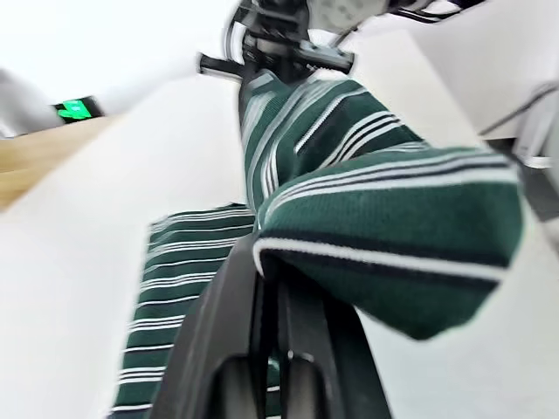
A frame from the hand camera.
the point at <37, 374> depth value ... 20.1 centimetres
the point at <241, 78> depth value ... 20.5 centimetres
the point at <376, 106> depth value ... 10.8 centimetres
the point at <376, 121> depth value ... 10.2 centimetres
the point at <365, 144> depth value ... 10.0 centimetres
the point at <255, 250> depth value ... 6.5 centimetres
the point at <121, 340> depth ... 20.9 centimetres
